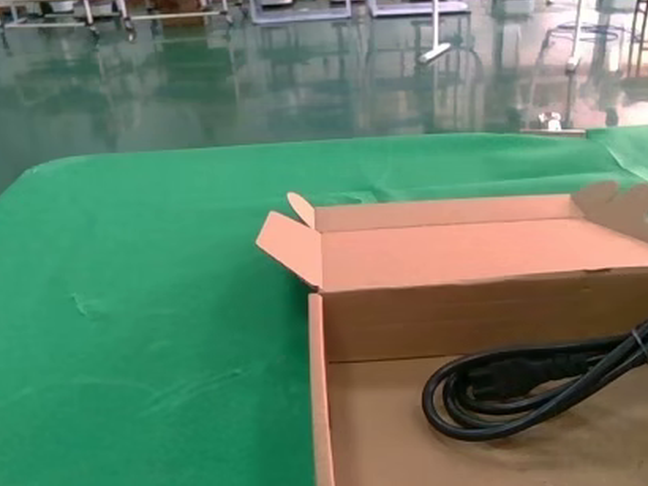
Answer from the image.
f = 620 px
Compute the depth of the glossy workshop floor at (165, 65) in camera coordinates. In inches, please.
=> ~161.3 inches
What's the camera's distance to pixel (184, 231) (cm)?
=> ~60.3 centimeters
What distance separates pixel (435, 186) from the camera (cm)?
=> ~63.7 centimeters
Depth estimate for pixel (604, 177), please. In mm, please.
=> ~625 millimeters
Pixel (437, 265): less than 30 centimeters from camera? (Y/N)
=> N
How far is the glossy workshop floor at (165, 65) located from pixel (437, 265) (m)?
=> ~4.018 meters
